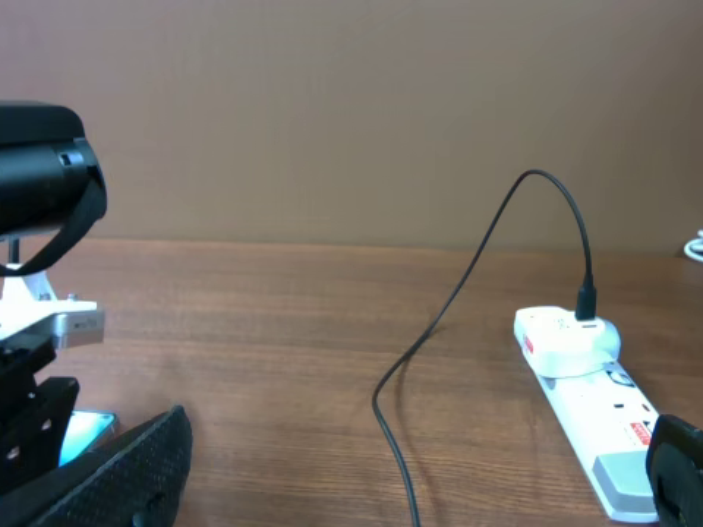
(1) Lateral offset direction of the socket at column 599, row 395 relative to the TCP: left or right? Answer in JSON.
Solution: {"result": "right"}
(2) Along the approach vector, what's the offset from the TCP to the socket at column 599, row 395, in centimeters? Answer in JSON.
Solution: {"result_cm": 19.8}
